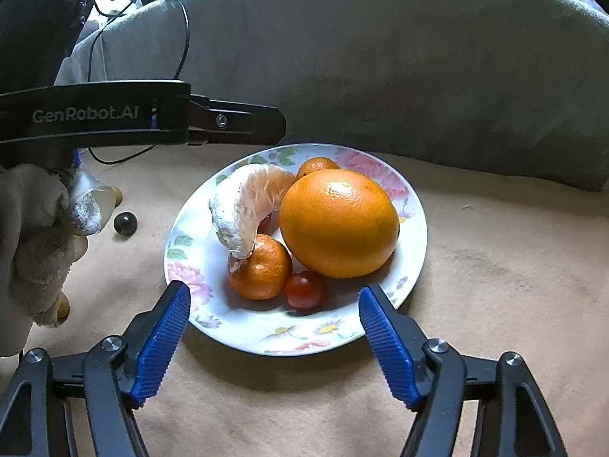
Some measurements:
check: width of the cherry tomato at (305, 289) < 6 cm?
yes

Could you tell me how far apart the cherry tomato at (305, 289) and the flowered plate at (256, 327) really are? Round it.
4 cm

Who's closer to the camera, the cherry tomato at (305, 289) or the dark round fruit at (126, 224)?
the cherry tomato

The flowered plate is how far from the camera? Round it.
15 cm

